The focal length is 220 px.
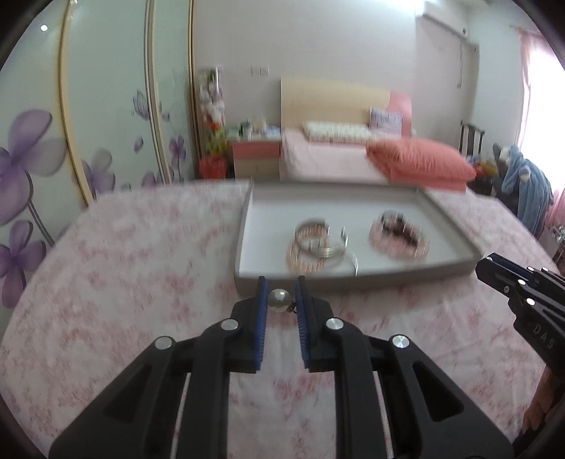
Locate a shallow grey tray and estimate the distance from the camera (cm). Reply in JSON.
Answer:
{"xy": [357, 279], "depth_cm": 19.8}

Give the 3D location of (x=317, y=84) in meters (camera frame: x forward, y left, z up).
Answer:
(1.790, -0.355, 1.452)

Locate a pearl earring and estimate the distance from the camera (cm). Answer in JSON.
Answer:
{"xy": [278, 300], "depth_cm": 11.5}

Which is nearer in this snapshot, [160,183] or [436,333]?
[436,333]

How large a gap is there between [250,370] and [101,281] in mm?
274

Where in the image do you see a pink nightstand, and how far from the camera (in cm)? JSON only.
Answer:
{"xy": [256, 161], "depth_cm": 195.3}

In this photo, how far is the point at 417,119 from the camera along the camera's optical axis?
6.647ft

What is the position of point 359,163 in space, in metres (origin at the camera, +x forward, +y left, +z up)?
(1.409, -0.544, 0.471)

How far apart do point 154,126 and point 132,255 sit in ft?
4.54

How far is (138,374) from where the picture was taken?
0.04 m

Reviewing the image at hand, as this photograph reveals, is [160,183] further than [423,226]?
Yes

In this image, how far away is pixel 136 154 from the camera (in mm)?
1047

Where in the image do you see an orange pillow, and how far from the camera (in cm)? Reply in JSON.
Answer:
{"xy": [420, 164], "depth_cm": 105.5}

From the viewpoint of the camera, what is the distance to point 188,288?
0.22 metres

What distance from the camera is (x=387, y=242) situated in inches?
10.44

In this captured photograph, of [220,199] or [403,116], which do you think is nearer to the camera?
[220,199]

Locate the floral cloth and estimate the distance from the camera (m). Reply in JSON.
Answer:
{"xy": [124, 282], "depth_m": 0.213}

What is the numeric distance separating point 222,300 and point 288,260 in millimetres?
89

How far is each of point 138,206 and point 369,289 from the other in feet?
1.37

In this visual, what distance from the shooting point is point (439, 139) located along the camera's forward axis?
7.084ft

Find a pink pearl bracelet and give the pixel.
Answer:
[318, 245]

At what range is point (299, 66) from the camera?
5.623 feet

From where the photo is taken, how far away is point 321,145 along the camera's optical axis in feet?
5.47
